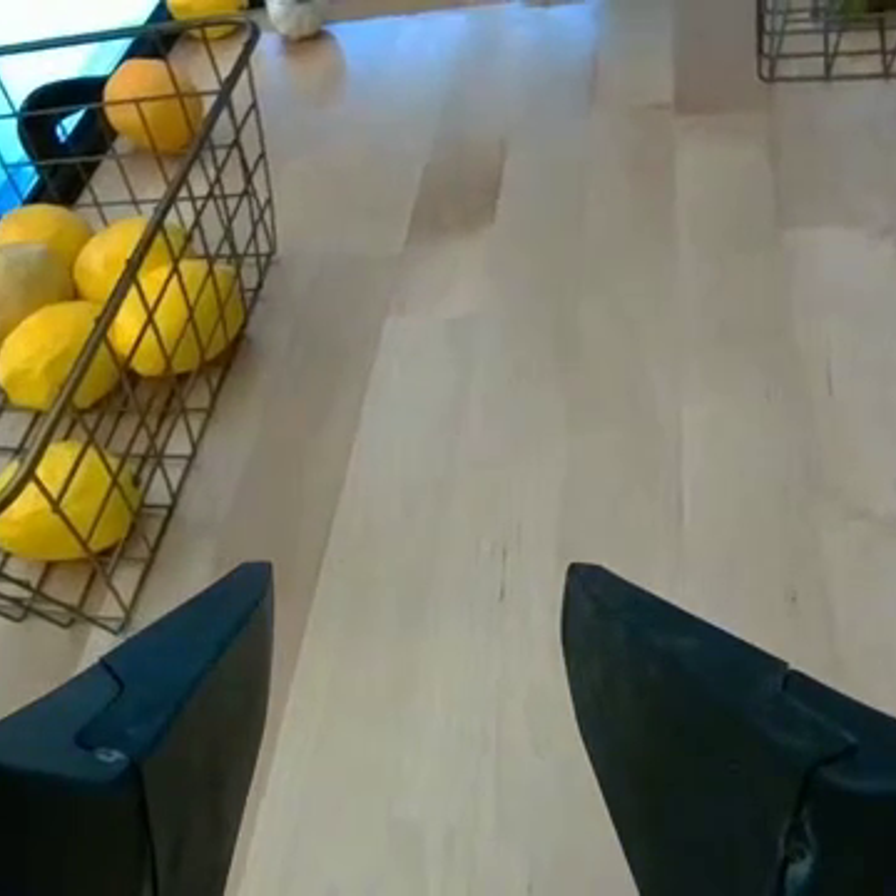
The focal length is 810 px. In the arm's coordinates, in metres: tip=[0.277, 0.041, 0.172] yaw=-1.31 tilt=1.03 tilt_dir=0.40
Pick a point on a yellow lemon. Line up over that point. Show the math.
Yellow lemon: at (93, 499)
Spot straight below the gripper: (522, 872)
Error right in the picture ≈ -0.157 m
Error up in the picture ≈ 0.143 m
Picture right, in the arm's axes = (cos(yaw), sin(yaw)) = (cos(-1.31), sin(-1.31)) = (0.258, -0.966)
Picture up, in the arm's axes = (-sin(yaw), cos(yaw)) = (0.966, 0.258)
Move = error right × picture right + error up × picture up = -0.157 × (0.258, -0.966) + 0.143 × (0.966, 0.258) = (0.098, 0.189) m
New position = tip + move = (0.277, 0.041) + (0.098, 0.189) = (0.375, 0.230) m
Length of the move = √(0.098² + 0.189²) = 0.213 m
Lined up already (within 0.02 m)? 0.213 ≥ 0.02, so no
